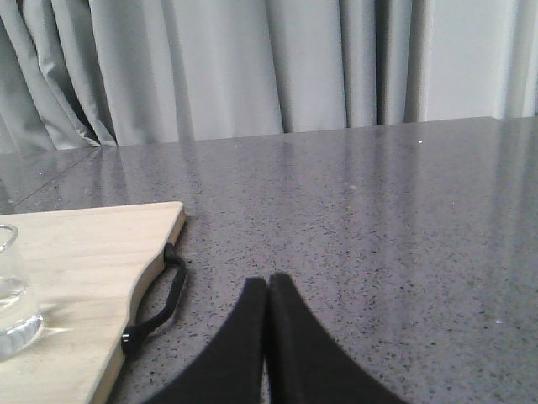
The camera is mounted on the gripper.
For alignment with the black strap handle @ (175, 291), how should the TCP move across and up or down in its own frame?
Left 6.4 cm, down 8.9 cm
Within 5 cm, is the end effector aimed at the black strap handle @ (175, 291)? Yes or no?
No
